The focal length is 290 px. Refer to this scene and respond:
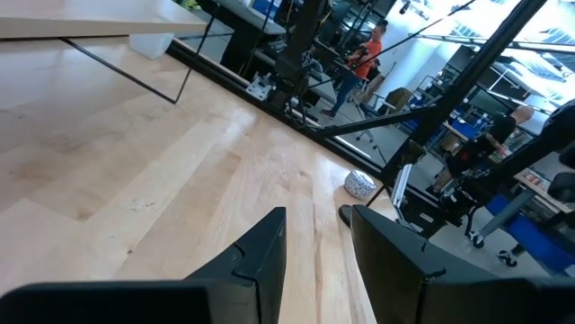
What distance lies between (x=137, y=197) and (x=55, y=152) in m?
0.090

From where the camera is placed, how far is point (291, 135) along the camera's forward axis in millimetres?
717

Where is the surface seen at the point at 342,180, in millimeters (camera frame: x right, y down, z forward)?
(119, 35, 659)

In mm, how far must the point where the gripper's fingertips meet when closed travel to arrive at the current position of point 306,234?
309

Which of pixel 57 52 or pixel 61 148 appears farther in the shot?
pixel 57 52

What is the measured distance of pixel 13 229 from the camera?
0.689 ft

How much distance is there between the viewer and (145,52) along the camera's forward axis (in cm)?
61.1

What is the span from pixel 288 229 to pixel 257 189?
0.257 ft

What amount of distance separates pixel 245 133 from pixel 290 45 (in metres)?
0.250

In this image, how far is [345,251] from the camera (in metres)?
0.427

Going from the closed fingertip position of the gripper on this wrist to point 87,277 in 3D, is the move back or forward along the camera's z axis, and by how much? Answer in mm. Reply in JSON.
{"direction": "forward", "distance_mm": 101}

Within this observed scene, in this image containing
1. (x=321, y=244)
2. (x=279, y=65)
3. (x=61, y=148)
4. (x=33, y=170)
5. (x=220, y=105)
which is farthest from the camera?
(x=279, y=65)

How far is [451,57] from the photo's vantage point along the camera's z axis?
4028mm

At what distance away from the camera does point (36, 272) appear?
7.72 inches

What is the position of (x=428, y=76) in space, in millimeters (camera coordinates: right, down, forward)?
(1978, -1272, 4138)

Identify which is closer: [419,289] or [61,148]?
[419,289]

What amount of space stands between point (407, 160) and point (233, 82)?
48.7 centimetres

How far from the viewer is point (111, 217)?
0.261m

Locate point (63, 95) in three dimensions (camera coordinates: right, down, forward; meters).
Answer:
(-0.285, -0.087, 0.362)

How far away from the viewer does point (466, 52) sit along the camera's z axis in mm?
3983

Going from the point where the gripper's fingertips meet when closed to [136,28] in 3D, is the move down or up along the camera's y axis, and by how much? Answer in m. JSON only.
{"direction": "up", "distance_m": 0.145}

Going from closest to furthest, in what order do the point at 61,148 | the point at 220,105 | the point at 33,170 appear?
the point at 33,170 < the point at 61,148 < the point at 220,105

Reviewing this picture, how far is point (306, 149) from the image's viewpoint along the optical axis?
2.274 feet

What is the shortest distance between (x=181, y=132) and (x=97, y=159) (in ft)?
0.489

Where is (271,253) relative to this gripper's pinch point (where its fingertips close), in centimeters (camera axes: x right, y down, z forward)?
(-1.5, 0.3, -3.7)

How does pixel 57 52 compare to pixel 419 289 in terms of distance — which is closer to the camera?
pixel 419 289

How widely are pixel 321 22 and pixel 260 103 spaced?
237 mm
